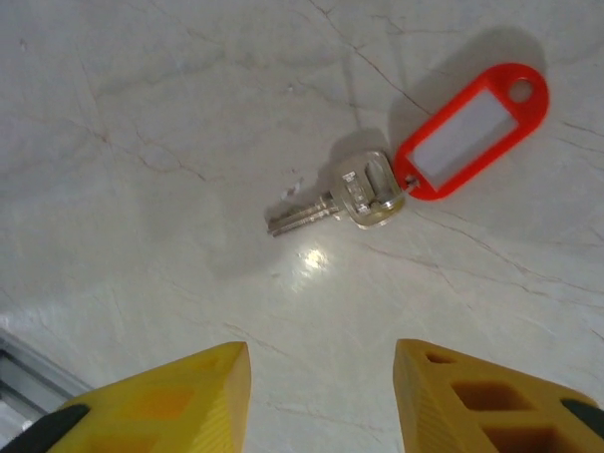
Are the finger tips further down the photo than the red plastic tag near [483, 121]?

Yes

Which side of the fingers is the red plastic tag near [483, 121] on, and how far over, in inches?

Right by 1.9 inches

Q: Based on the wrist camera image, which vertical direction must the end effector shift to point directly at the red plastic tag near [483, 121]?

Up

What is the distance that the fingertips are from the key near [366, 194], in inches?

2.4 inches

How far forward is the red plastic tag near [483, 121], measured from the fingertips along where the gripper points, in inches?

1.9 inches

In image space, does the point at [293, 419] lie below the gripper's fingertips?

Yes

